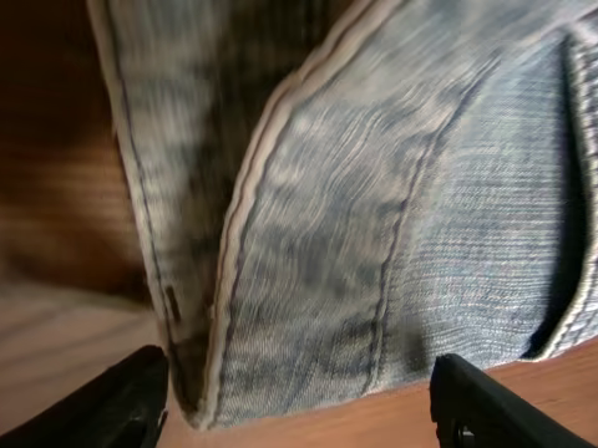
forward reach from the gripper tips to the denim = 0.030 m
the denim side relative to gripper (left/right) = right
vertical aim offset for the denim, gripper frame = 0.050 m up
